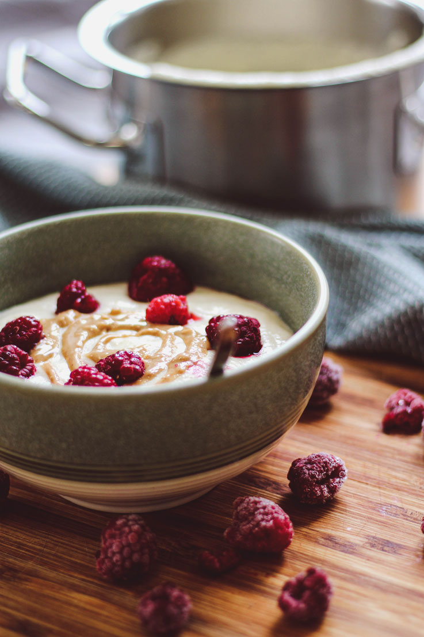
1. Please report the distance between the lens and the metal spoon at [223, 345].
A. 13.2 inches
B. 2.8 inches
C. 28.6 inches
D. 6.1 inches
A. 13.2 inches
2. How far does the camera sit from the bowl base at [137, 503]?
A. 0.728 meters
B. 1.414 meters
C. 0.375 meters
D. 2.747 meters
C. 0.375 meters
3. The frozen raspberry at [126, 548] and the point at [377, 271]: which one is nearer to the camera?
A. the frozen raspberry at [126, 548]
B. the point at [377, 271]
A. the frozen raspberry at [126, 548]
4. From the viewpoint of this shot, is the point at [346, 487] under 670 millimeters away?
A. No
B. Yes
B. Yes
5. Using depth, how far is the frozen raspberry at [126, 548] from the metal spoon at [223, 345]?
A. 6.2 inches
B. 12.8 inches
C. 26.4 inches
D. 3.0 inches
D. 3.0 inches
